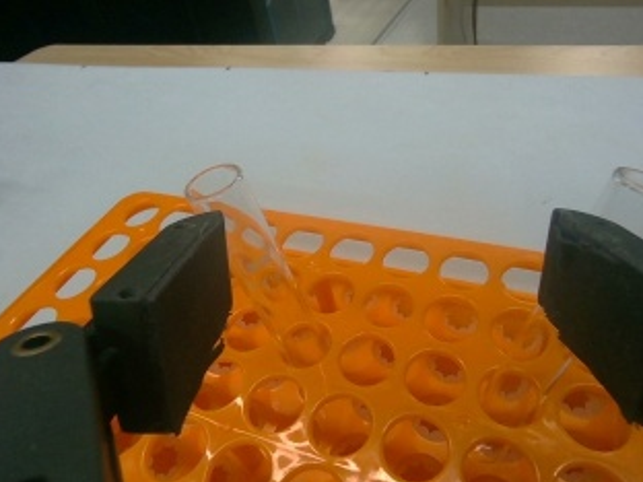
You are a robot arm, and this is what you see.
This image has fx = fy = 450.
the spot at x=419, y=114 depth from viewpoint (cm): 33.3
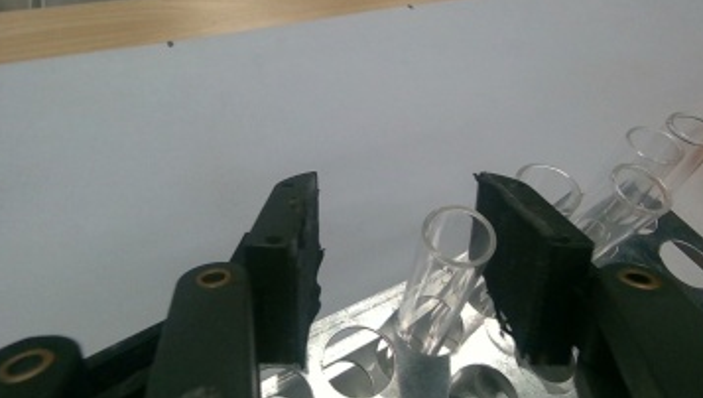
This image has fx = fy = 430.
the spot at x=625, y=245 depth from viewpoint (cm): 14.5
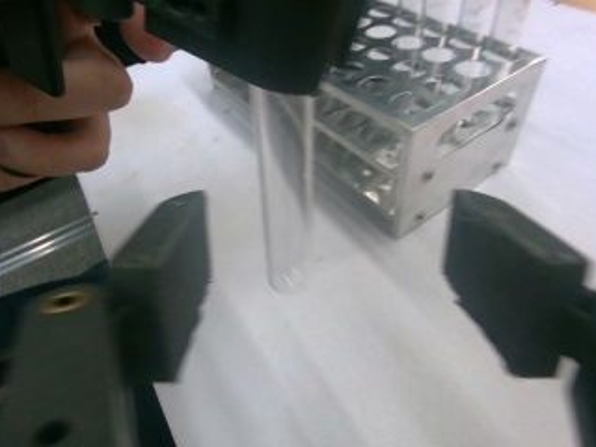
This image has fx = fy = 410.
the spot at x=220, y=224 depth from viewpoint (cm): 26.0
